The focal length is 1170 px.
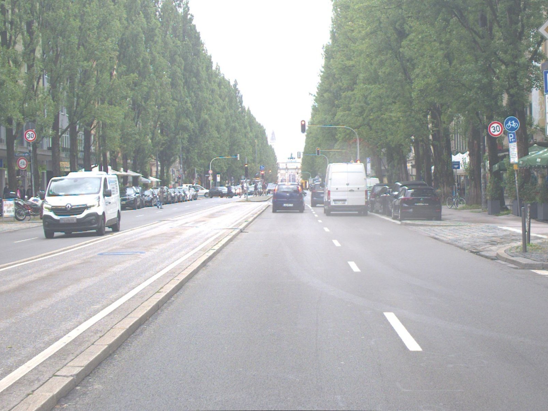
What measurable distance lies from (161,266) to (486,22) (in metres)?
43.6

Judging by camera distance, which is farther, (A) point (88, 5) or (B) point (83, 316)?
(A) point (88, 5)

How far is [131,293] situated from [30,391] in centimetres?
714

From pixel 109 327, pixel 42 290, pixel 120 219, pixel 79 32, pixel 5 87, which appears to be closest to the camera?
pixel 109 327

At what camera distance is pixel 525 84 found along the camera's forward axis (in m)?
48.1

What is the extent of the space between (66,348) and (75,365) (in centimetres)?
92

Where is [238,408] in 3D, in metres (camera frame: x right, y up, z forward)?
(-0.24, -1.39, 8.09)

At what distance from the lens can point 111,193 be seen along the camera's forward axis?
37.1 metres

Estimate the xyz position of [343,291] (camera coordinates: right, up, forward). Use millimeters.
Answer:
(973, -1201, 16405)

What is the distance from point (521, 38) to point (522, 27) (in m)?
0.45

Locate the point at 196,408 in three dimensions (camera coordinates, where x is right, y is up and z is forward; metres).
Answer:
(-0.53, -1.36, 7.95)

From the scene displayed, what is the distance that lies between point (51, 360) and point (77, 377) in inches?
31.6

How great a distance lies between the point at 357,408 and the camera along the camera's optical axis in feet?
26.2

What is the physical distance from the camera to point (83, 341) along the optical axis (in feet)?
34.9

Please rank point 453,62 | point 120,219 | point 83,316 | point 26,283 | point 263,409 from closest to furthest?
point 263,409
point 83,316
point 26,283
point 120,219
point 453,62

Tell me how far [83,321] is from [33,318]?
2.30 ft

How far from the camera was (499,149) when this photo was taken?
2188 inches

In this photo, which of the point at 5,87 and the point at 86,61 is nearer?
the point at 5,87

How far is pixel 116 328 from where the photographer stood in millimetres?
11570

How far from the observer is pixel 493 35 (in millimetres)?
50172

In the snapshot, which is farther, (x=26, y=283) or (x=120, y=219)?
(x=120, y=219)

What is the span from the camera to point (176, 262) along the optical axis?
20852mm

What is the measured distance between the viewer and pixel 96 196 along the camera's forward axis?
36806 millimetres
